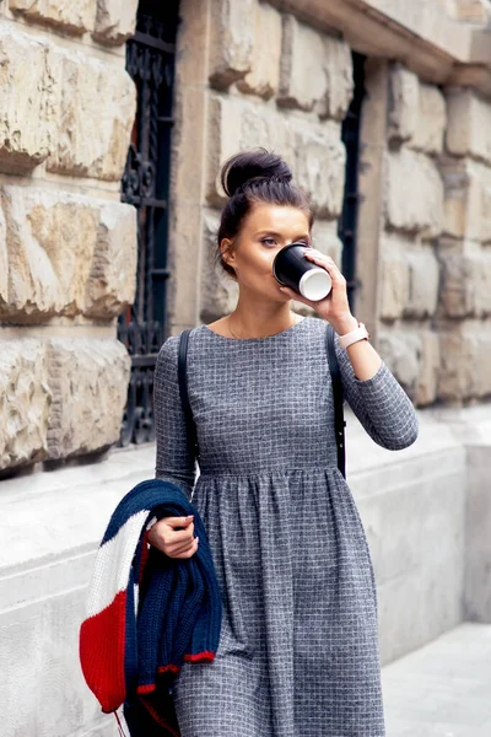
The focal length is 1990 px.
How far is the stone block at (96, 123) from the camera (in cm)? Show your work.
Edge pixels: (103, 59), (86, 178)
Real span ~ 35.7 cm
Apparent span = sqrt((103 - 86)**2 + (178 - 59)**2) = 120 px
Distance = focal length * real span / apparent span = 1990 * 35.7 / 120 = 592.0 cm
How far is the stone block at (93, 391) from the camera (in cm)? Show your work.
Edge pixels: (88, 337), (88, 454)
Real span ~ 35.1 cm
Apparent span = 454 - 337 = 117 px
Distance = focal length * real span / apparent span = 1990 * 35.1 / 117 = 597.0 cm
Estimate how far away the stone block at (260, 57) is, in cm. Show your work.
Edge pixels: (272, 7), (253, 95)
Real span ~ 34.8 cm
Apparent span = sqrt((272 - 253)**2 + (95 - 7)**2) = 90 px
Distance = focal length * real span / apparent span = 1990 * 34.8 / 90 = 769.5 cm
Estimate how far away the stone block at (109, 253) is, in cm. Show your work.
Edge pixels: (120, 203), (107, 320)
Real span ~ 36.6 cm
Apparent span = sqrt((120 - 107)**2 + (320 - 203)**2) = 118 px
Distance = focal length * real span / apparent span = 1990 * 36.6 / 118 = 617.2 cm
